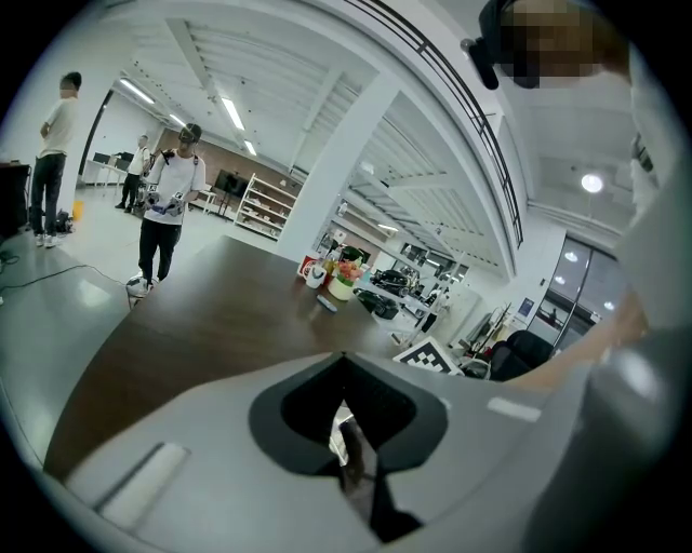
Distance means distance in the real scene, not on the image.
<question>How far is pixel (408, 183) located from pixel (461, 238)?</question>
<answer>2153 millimeters</answer>
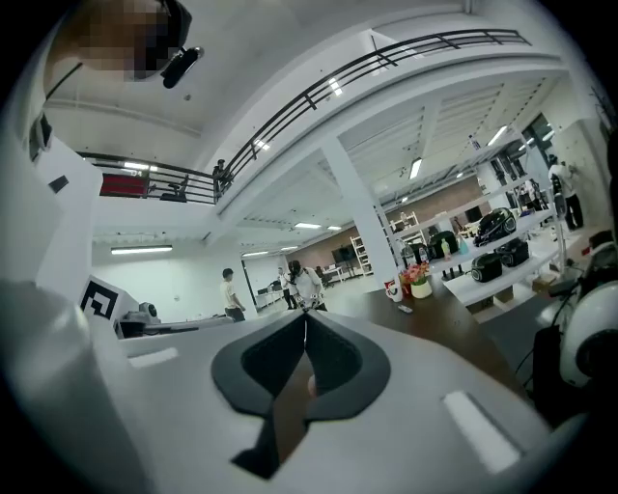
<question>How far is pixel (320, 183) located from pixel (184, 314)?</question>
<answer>3692 millimeters</answer>
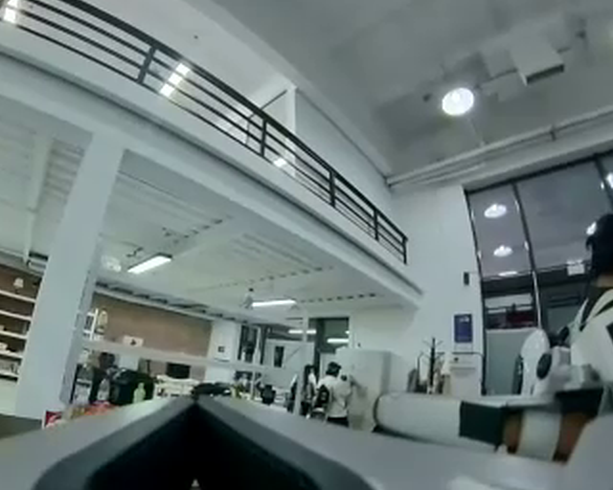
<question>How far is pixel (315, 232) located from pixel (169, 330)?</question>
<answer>3855 millimeters</answer>
